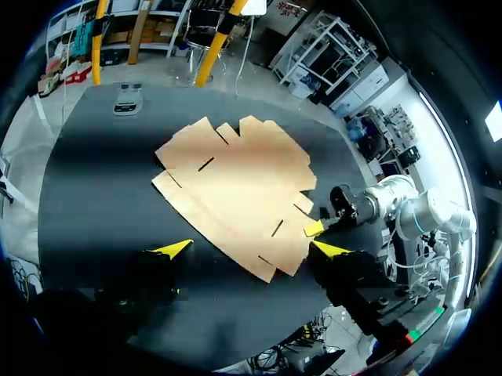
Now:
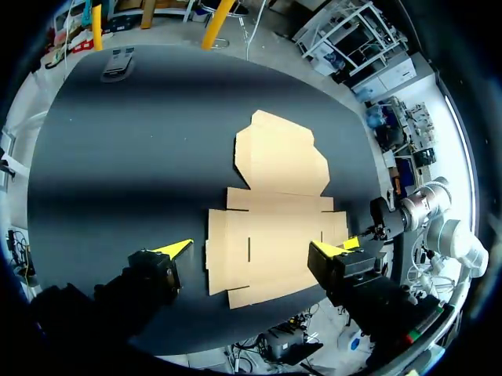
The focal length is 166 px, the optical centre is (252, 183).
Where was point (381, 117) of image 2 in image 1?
[361, 128]
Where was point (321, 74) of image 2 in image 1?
[299, 98]
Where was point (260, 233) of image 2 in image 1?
[274, 242]
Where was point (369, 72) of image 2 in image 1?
[344, 87]
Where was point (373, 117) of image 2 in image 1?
[354, 131]
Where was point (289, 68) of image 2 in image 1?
[269, 96]
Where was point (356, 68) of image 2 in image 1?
[331, 86]
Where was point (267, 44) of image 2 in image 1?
[245, 75]
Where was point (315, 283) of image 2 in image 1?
hidden
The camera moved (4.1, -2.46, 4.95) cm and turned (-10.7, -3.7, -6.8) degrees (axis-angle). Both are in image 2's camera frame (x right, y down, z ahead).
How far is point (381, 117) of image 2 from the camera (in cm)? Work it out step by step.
Match in image 1: (361, 128)
Lens distortion: too large to triangulate
Depth by eye ≈ 257.0 cm
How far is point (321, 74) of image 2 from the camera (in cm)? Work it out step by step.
Match in image 1: (299, 98)
Lens distortion: too large to triangulate
Depth by eye ≈ 231.6 cm
